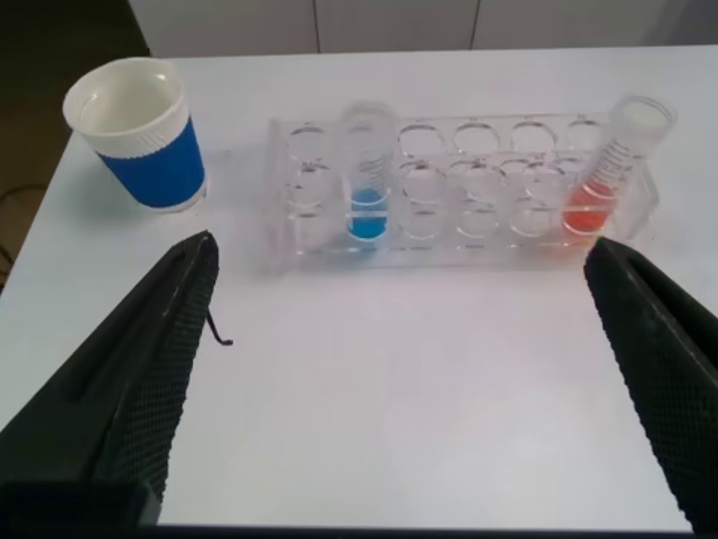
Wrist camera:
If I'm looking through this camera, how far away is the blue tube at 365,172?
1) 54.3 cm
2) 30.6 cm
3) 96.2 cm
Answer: 2
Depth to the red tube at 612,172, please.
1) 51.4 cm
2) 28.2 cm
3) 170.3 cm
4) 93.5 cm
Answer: 2
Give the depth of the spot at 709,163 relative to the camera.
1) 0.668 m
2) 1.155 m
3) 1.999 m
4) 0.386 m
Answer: 4
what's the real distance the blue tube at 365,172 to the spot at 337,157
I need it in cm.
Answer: 2.2 cm
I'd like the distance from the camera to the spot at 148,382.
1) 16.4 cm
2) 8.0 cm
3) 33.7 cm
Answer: 2
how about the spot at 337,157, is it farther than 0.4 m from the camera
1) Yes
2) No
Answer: 2
